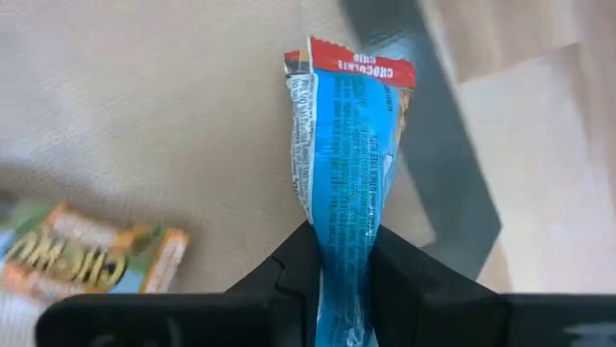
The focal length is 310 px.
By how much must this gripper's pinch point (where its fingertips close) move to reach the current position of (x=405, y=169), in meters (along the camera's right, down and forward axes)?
(0.025, -0.020, 0.006)

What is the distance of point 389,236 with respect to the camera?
0.289 feet

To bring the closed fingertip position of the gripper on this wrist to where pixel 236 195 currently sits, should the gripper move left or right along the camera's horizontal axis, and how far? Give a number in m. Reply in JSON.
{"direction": "left", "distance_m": 0.038}

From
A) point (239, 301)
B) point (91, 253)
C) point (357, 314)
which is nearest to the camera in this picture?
point (239, 301)

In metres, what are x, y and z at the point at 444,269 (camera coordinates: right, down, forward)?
(0.030, 0.021, 0.068)

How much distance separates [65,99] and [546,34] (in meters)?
0.172

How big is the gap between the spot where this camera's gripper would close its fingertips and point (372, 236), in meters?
0.026

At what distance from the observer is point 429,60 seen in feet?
0.360

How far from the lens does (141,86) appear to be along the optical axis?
0.364ft

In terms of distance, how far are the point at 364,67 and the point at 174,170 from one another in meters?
0.077

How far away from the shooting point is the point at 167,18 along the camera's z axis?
0.355 ft

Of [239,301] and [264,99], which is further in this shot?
[264,99]

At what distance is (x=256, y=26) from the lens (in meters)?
0.109

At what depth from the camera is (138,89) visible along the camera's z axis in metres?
0.111

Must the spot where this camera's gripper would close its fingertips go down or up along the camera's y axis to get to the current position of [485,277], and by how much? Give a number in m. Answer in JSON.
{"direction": "down", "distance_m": 0.022}

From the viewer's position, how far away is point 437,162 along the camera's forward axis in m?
0.115

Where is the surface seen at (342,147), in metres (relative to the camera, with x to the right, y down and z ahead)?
(0.009, -0.007, 0.082)

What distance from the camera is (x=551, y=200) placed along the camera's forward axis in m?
0.117

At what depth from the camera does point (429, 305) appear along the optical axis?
55 mm

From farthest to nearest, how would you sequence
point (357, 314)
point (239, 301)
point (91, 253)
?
point (91, 253), point (357, 314), point (239, 301)

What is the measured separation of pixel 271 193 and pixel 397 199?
0.155 feet

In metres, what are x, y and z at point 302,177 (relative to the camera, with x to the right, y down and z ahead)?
(-0.002, 0.001, 0.087)

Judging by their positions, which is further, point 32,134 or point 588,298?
point 32,134

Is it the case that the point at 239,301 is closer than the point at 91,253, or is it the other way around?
the point at 239,301

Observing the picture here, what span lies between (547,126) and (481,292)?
87 millimetres

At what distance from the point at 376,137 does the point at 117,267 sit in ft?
0.310

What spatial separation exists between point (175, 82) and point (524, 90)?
0.125 meters
